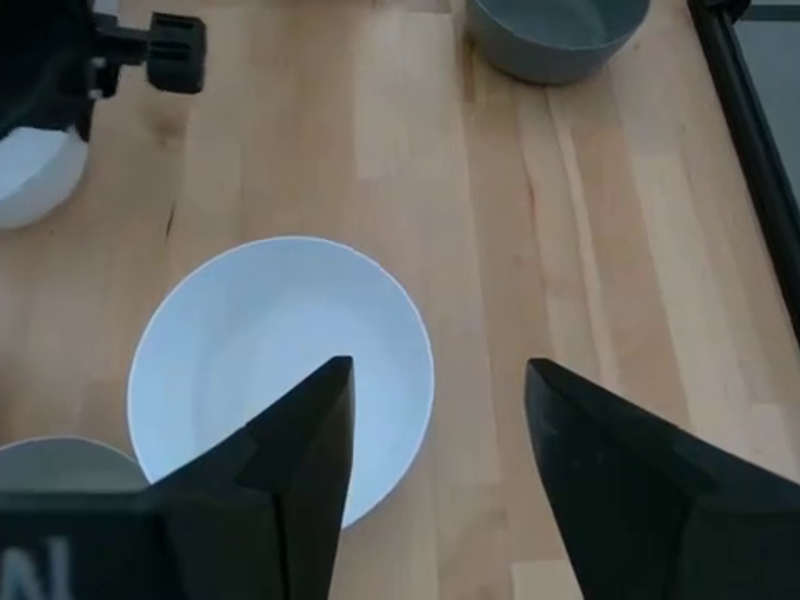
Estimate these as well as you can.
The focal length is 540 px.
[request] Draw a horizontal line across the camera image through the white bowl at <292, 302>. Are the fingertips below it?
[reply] yes
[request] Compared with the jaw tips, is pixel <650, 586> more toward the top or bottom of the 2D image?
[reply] bottom
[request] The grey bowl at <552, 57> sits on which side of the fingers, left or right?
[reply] right
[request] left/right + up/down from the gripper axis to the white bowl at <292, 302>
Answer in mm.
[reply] 67 mm to the left; 62 mm down
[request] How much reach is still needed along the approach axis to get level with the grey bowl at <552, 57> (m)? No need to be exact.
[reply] approximately 0.39 m
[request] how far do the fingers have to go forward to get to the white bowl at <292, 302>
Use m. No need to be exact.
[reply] approximately 0.22 m
